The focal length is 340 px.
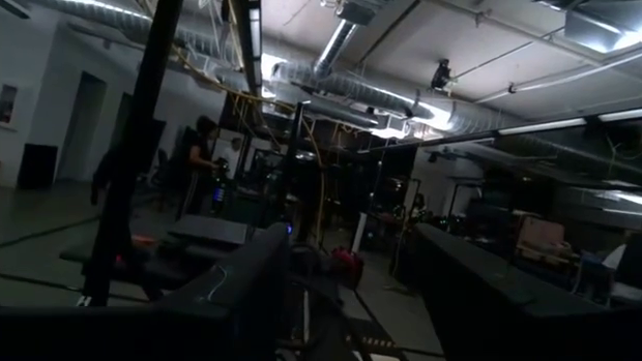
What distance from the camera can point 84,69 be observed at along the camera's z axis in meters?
5.373

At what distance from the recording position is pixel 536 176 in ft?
17.723

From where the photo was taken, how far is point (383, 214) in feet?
18.787

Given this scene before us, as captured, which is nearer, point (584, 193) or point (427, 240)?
point (427, 240)

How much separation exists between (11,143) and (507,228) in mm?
7361

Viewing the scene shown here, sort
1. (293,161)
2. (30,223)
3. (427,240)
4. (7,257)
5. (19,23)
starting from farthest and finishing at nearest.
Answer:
(19,23) > (30,223) > (7,257) > (293,161) > (427,240)

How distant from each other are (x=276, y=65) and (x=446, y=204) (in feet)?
11.613

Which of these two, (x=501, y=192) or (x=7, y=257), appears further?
(x=501, y=192)

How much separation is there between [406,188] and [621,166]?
311.2 centimetres

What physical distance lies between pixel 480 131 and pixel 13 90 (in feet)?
21.897

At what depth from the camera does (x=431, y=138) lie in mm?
5720

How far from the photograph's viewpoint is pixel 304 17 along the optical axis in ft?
12.933

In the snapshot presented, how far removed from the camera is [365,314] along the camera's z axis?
12.411 ft

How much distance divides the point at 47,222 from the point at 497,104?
6225 mm

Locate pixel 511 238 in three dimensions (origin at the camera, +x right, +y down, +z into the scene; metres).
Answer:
(2.823, 0.861, 4.960)

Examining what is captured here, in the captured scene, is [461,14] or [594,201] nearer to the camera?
[461,14]

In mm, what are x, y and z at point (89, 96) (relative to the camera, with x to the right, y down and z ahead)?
(-3877, -1405, 5547)

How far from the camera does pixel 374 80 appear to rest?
5096 mm

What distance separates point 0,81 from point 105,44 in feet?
5.181

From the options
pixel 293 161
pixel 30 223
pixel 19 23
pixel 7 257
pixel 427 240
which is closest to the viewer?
pixel 427 240

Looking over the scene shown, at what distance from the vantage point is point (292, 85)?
555.7cm

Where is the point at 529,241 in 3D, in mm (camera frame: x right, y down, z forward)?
(3054, 894, 4881)

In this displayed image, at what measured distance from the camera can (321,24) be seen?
4000mm
